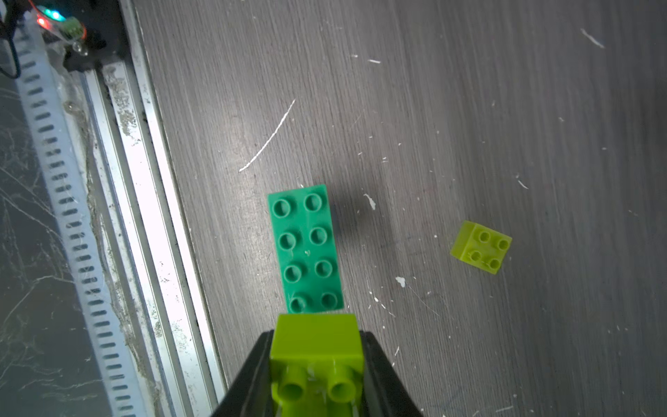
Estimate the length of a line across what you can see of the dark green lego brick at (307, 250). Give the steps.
True size ≈ 3.0 cm
Opposite edges: (277, 255), (335, 246)
Size in pixels = sqrt((335 - 277)^2 + (255 - 246)^2) = 59 px
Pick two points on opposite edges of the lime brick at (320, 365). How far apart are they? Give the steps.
True size ≈ 3.0 cm
Opposite edges: (270, 365), (363, 365)
Size in pixels = 363 - 270 = 93 px
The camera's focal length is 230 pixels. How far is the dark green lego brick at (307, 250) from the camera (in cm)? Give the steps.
Depth = focal length * true size / size in pixels = 230 * 3.0 / 59 = 11.7 cm
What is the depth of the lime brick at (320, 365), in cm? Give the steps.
Depth = focal length * true size / size in pixels = 230 * 3.0 / 93 = 7.4 cm
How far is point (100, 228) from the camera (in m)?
0.234
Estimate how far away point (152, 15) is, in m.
0.213
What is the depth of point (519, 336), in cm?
21.3
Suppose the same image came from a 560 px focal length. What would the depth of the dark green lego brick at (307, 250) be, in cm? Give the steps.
Depth = focal length * true size / size in pixels = 560 * 3.0 / 59 = 28.5 cm
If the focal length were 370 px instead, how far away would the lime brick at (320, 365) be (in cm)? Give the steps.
Depth = focal length * true size / size in pixels = 370 * 3.0 / 93 = 11.9 cm
